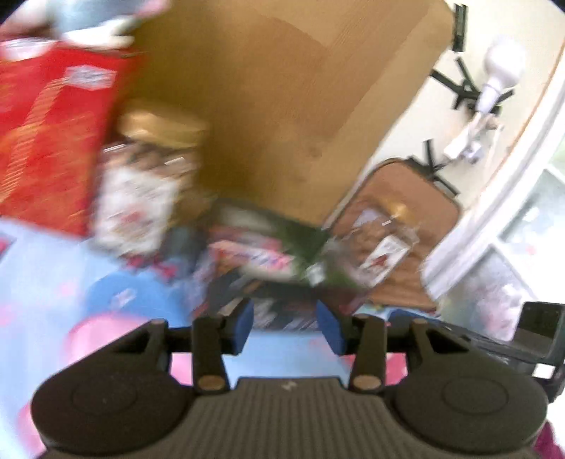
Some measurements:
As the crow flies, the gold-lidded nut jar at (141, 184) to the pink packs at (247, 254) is 0.167 m.
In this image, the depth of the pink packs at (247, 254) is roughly 0.335 m.
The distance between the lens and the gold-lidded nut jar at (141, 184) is 0.203 m.
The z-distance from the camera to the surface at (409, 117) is 0.387 m.
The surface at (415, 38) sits 0.280 m from the camera.
